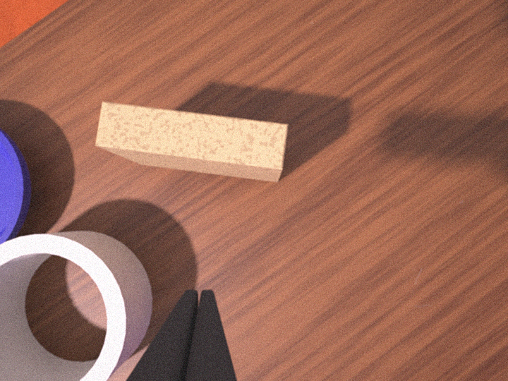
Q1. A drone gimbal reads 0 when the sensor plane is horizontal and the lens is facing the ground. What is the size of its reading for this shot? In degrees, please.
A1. about 4°

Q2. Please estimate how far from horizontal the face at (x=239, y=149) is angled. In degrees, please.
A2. about 0°

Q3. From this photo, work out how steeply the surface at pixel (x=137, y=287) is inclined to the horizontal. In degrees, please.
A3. about 90°

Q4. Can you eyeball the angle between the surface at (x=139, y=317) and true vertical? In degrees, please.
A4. about 0°

